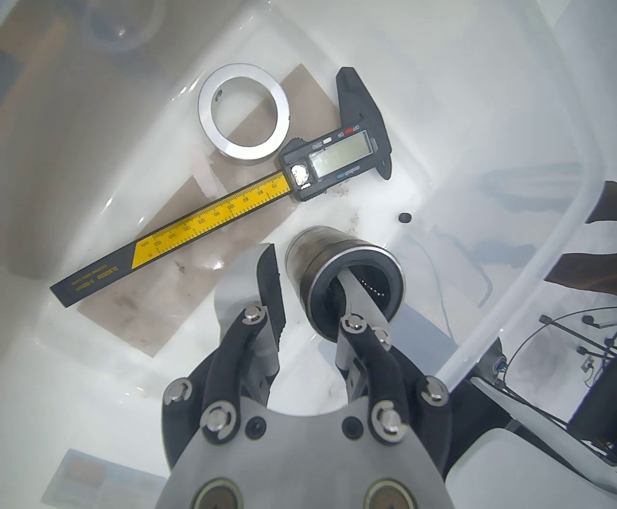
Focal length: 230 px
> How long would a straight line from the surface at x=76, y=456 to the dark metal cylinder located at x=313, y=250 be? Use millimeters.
175 millimeters
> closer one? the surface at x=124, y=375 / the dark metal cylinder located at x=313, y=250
I'd say the dark metal cylinder located at x=313, y=250.
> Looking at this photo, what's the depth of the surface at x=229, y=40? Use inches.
It's about 5.0 inches away.
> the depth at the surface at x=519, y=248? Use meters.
0.108 meters, roughly.
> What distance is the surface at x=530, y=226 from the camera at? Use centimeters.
About 10.8 centimeters.
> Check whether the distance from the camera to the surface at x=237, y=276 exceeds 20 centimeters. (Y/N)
N
